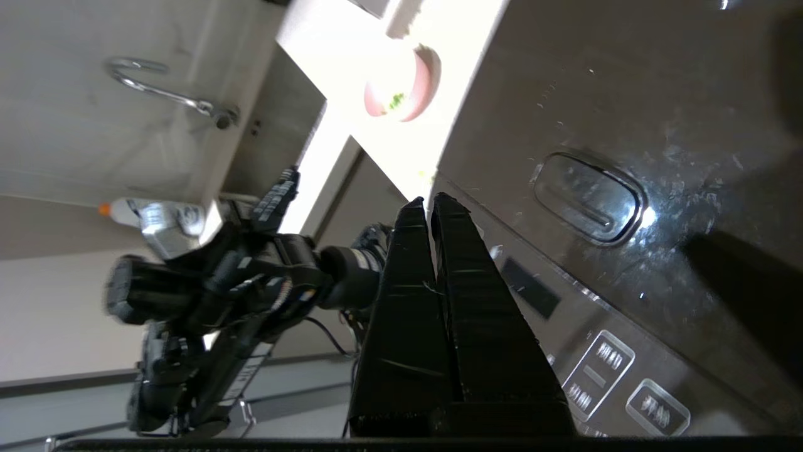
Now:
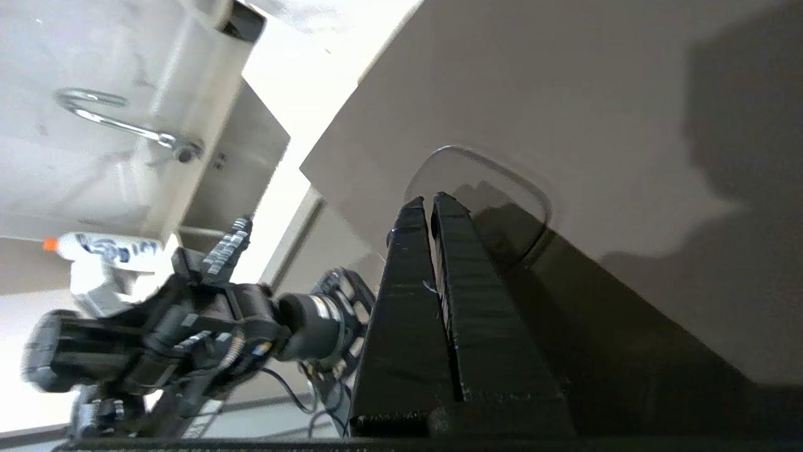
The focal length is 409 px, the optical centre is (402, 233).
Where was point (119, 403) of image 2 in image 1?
[183, 340]
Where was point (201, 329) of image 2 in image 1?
[254, 273]
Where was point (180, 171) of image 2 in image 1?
[219, 138]
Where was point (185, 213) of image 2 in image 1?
[224, 179]
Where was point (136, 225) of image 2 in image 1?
[179, 191]
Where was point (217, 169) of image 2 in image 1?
[253, 136]
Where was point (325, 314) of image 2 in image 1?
[365, 265]
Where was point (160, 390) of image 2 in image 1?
[218, 331]
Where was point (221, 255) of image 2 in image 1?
[270, 204]
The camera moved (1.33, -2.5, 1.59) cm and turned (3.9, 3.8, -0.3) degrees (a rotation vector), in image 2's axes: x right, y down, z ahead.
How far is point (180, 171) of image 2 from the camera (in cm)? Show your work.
Same point in image 1: (219, 138)
Lens distortion: small
With the camera's turn undone = (219, 138) rotated by (-3.9, -3.8, 0.3) degrees = (189, 163)
Parallax in x = 189 - 180 = 9 px, too small to triangulate
Depth by eye ~ 111.3 cm
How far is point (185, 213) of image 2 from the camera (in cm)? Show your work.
Same point in image 1: (224, 179)
Lens distortion: small
With the camera's turn undone = (224, 179) rotated by (-3.9, -3.8, 0.3) degrees = (192, 205)
Parallax in y = 205 - 213 = -8 px, too small to triangulate
Depth by eye ~ 119.1 cm
